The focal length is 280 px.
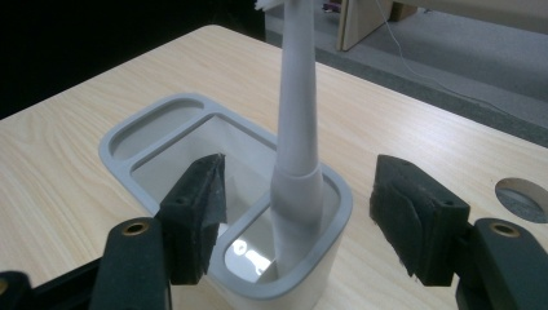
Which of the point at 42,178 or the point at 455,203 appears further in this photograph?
the point at 42,178

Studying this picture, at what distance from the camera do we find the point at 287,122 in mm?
88

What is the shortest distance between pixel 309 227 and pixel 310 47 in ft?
0.27

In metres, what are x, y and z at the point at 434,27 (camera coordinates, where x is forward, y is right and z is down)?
(2.013, 1.165, -0.918)

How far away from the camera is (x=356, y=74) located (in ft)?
5.48

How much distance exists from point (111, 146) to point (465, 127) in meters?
0.36

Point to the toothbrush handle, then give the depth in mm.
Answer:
[297, 116], 88 mm

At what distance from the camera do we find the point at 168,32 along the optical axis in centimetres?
104.8

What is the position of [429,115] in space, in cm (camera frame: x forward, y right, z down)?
(34.4, 19.2, -4.8)

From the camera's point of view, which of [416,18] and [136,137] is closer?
[136,137]

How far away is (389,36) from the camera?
194.7 centimetres

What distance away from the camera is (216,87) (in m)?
0.40

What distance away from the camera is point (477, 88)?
1534 millimetres

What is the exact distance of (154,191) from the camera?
17.2cm

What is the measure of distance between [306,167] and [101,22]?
98.7 cm

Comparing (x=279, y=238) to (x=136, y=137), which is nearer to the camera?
(x=279, y=238)

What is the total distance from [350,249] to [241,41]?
39.8 centimetres

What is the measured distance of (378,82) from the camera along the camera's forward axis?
1.61 metres
